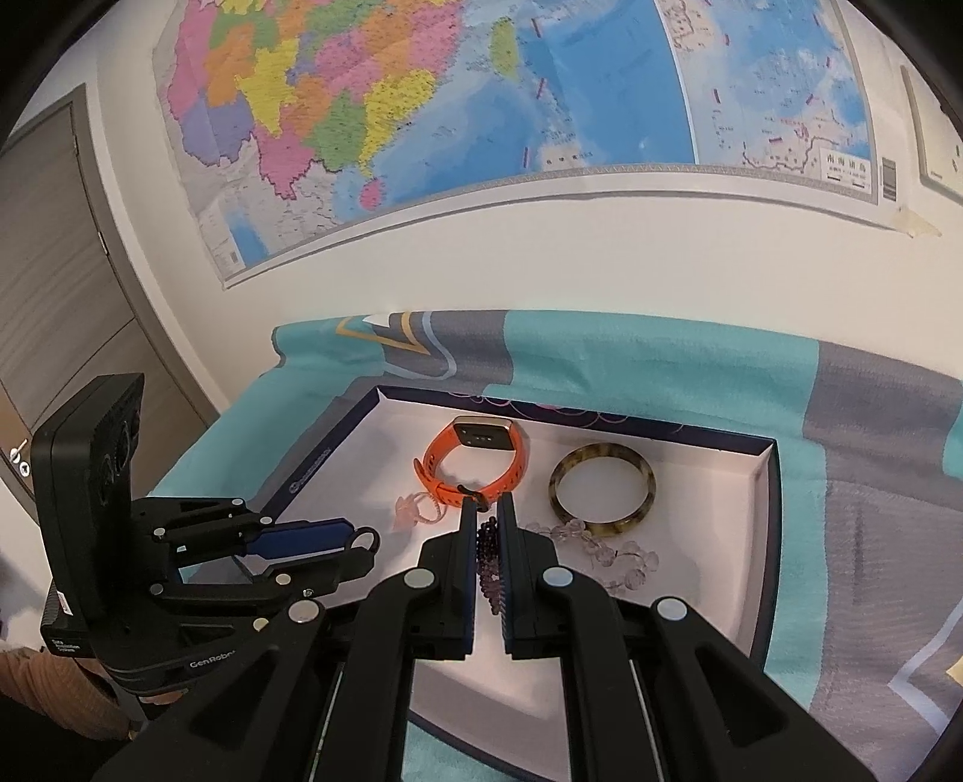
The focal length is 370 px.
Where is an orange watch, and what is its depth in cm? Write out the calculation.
Position in the image: (469, 430)
Edge pixels: (435, 498), (516, 424)
Apparent span = √((516 − 435)² + (498 − 424)²) = 110 px
True span ≈ 6.8 cm
Depth = focal length × true span ÷ apparent span = 370 × 6.8 ÷ 110 = 22.9 cm
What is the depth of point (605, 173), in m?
0.196
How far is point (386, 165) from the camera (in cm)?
26.3
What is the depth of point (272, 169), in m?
0.318
